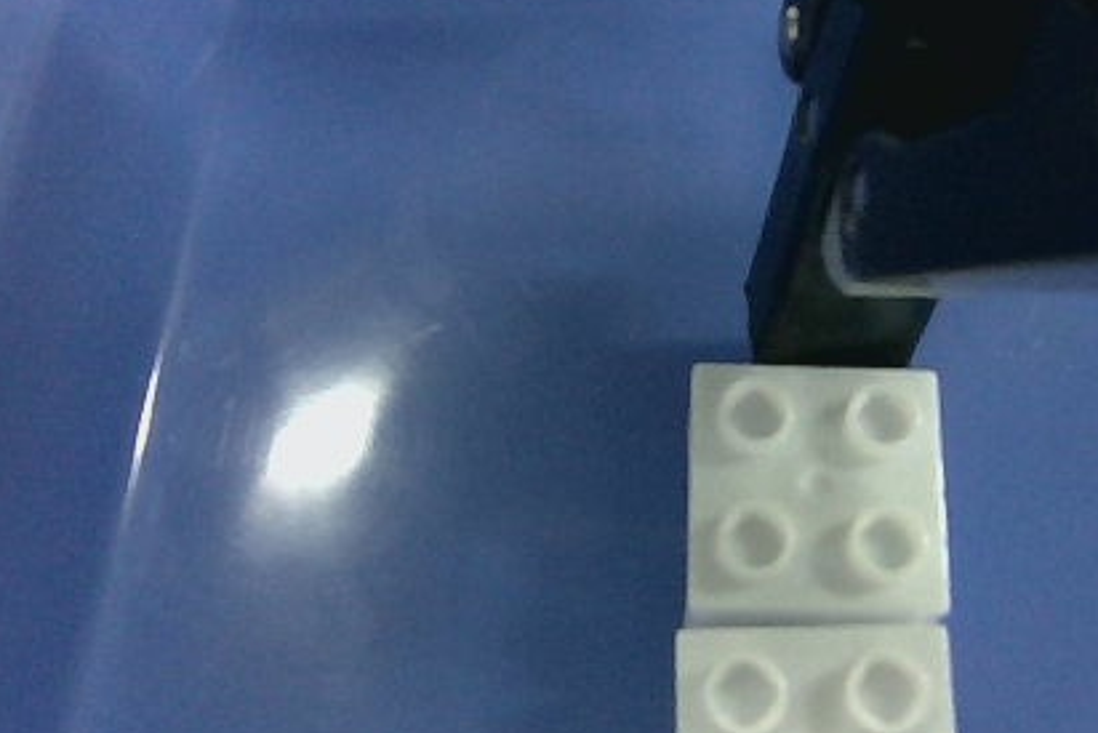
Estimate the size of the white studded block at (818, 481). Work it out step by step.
True size ~ 3.2 cm
Opposite edges: (818, 369), (818, 622)
Apparent size = 622 - 369 = 253 px
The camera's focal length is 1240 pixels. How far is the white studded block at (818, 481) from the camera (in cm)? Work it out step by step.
Distance = focal length * true size / apparent size = 1240 * 3.2 / 253 = 15.7 cm
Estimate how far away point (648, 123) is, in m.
0.20
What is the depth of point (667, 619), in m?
0.17
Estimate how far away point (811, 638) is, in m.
0.14
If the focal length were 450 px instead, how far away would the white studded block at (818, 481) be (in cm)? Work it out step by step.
Distance = focal length * true size / apparent size = 450 * 3.2 / 253 = 5.7 cm
